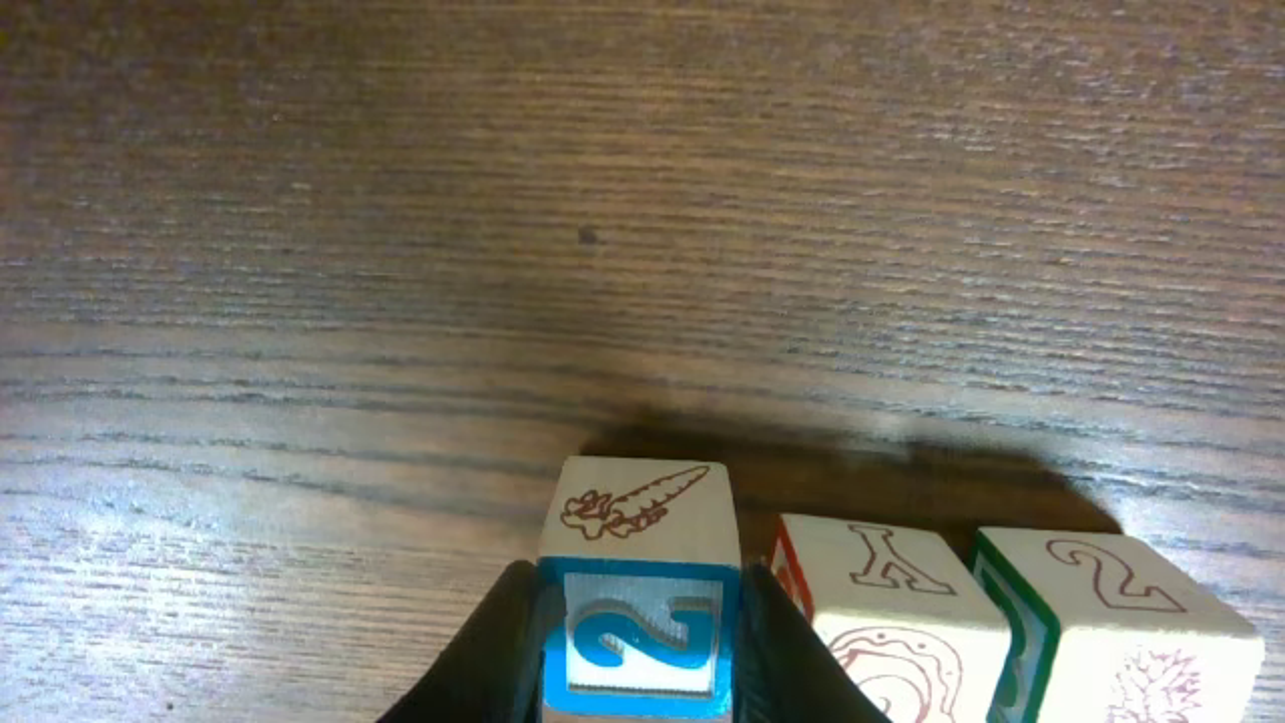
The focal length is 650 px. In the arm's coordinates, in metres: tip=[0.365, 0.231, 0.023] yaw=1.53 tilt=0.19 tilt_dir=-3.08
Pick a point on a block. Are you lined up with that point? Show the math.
Block: pixel (1135, 651)
Spot straight below the gripper: (635, 598)
Error right in the picture ≈ 0.074 m
Error up in the picture ≈ -0.009 m
Picture right, in the arm's axes = (cos(yaw), sin(yaw)) = (cos(1.53), sin(1.53)) = (0.041, 0.999)
Picture up, in the arm's axes = (-sin(yaw), cos(yaw)) = (-0.999, 0.041)
Move = error right × picture right + error up × picture up = 0.074 × (0.041, 0.999) + (-0.009) × (-0.999, 0.041) = (0.012, 0.074) m
Goal = tip + move = (0.365, 0.231) + (0.012, 0.074) = (0.377, 0.305) m
Distance to move = √(0.012² + 0.074²) = 0.075 m
Lined up (within 0.02 m)? 0.075 ≥ 0.02, so no
